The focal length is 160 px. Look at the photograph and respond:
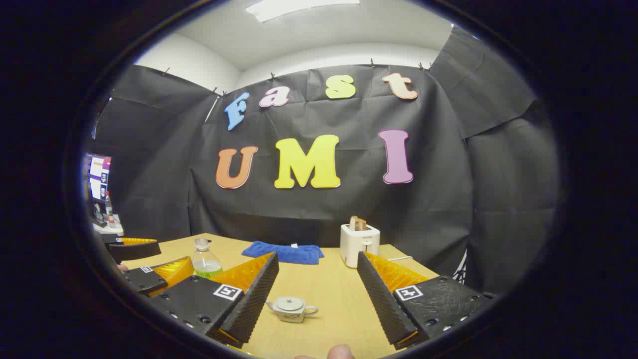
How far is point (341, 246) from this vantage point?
706 millimetres

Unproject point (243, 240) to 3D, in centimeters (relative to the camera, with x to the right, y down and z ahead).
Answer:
(-45.2, 32.0, 91.5)

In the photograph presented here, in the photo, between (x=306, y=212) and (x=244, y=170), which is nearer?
(x=306, y=212)

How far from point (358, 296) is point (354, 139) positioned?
0.787 meters

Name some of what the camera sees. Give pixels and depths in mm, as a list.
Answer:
- small grey ceramic teapot [291,308]: 243 mm

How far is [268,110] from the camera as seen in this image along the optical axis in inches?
38.70

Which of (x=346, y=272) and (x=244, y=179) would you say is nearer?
(x=346, y=272)

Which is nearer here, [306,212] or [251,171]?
[306,212]

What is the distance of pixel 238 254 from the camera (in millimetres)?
649

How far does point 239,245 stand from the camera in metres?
0.791

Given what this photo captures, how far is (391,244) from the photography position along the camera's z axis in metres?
0.773

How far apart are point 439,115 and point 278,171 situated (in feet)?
3.419

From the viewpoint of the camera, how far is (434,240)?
666mm

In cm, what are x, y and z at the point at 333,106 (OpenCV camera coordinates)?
(10.4, -60.5, 86.0)

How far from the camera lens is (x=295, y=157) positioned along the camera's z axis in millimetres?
881

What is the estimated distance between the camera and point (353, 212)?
0.784 metres

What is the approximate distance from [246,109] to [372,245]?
4.401 feet

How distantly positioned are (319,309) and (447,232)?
765mm
